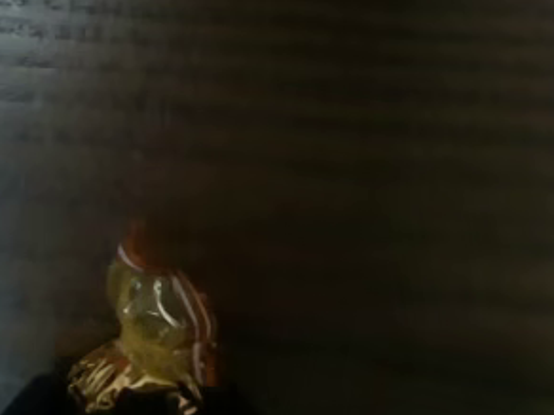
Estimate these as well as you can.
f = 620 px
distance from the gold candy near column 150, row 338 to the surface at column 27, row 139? 33 millimeters
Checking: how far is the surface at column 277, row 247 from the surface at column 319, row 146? 16 millimeters
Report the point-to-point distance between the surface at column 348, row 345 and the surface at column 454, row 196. 27 millimeters
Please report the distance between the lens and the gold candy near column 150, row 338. 85 millimeters
